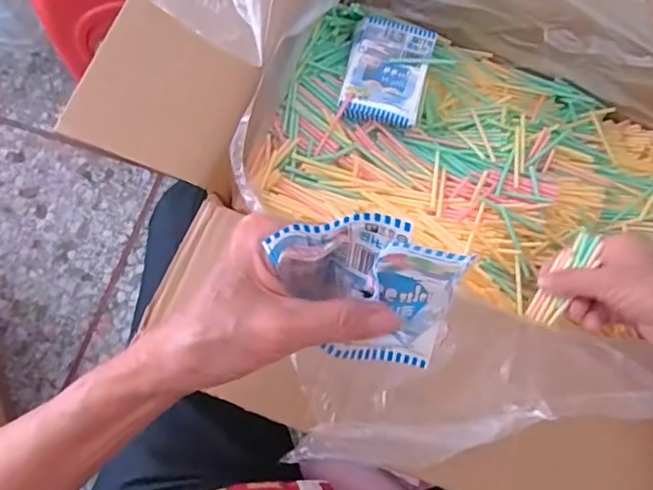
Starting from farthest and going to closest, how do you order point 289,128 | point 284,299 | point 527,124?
1. point 527,124
2. point 289,128
3. point 284,299

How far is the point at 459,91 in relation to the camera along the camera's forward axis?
0.542m

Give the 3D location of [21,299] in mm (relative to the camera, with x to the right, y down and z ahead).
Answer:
(-592, 105, 1073)

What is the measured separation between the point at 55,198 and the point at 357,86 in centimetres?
87.5

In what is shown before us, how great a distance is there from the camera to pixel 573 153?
552 millimetres

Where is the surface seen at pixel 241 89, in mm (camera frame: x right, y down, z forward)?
(-65, -120, 425)

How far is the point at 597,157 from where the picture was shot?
541 millimetres

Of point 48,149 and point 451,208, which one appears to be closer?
point 451,208

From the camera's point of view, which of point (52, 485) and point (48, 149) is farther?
point (48, 149)

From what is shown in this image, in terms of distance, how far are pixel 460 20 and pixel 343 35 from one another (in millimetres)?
108

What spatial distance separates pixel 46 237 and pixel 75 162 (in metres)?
0.166

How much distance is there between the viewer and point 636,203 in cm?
53.4

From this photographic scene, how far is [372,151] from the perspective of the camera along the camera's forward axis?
0.495m

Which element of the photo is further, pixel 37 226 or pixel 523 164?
pixel 37 226

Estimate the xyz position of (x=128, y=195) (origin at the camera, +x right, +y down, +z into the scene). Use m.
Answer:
(-0.409, -0.102, 1.138)

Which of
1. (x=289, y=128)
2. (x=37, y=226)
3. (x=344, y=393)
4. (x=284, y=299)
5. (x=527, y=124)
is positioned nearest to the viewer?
(x=284, y=299)

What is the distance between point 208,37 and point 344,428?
30.7 centimetres

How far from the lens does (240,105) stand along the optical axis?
427mm

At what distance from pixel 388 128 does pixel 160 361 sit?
1.053 feet

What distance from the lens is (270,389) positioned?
36.7 cm

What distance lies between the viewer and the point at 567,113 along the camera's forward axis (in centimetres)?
55.7

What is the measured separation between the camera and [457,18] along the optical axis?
505 mm

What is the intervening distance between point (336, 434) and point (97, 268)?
894 mm
